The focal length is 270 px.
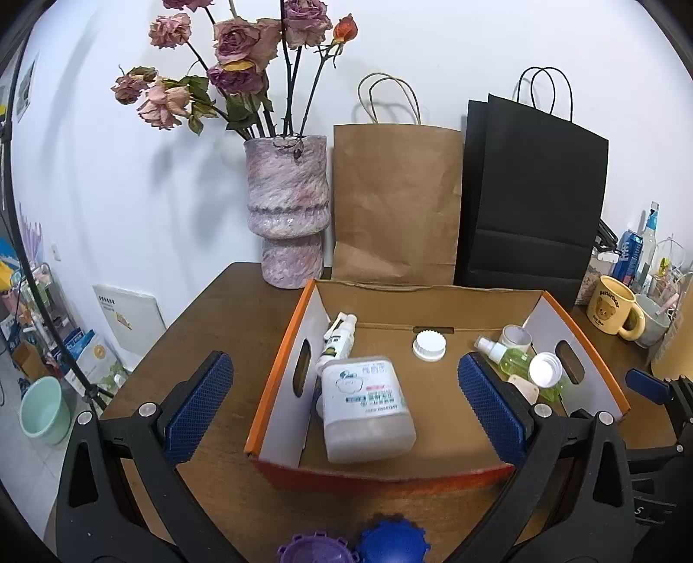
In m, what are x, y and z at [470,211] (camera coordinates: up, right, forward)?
(0.093, 0.185, 0.353)

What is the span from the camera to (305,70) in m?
0.352

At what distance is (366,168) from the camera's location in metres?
0.380

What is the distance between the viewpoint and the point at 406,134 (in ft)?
1.131

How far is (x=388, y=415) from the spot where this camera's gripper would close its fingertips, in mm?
80

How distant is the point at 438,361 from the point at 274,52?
406mm

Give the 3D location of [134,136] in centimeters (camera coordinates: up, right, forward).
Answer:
(33.3, -50.5, 42.6)

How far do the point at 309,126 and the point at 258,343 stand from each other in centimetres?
35.2

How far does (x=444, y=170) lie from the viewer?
35.5cm

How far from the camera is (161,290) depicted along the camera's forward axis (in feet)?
2.059

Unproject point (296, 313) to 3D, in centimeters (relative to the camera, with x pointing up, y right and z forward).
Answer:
(-3.7, -4.6, 25.3)

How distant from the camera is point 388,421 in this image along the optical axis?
0.539 feet

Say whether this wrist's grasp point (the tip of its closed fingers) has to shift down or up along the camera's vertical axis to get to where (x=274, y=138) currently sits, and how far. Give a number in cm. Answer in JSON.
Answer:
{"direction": "up", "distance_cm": 20.9}

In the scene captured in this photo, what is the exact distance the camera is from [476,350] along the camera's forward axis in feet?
0.978

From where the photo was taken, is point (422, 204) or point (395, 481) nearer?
point (395, 481)

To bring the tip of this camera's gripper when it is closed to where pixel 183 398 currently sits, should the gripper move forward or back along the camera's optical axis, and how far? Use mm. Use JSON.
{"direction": "back", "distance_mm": 64}

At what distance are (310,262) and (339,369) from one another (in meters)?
0.238

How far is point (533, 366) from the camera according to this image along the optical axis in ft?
0.702

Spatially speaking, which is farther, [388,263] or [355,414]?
[388,263]

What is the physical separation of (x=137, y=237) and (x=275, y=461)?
69.4cm

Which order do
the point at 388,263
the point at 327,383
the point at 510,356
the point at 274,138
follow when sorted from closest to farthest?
the point at 327,383, the point at 510,356, the point at 274,138, the point at 388,263

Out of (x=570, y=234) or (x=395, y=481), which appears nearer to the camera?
(x=395, y=481)

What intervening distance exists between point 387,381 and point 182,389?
0.517ft

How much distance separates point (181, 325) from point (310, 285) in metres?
0.210

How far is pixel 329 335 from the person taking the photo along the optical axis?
11.45 inches

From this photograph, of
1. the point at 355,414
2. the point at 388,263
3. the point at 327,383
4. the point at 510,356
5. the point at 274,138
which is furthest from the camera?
the point at 388,263

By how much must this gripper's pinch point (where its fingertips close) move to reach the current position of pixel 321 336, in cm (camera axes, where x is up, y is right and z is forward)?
(-3.7, -2.6, 17.3)
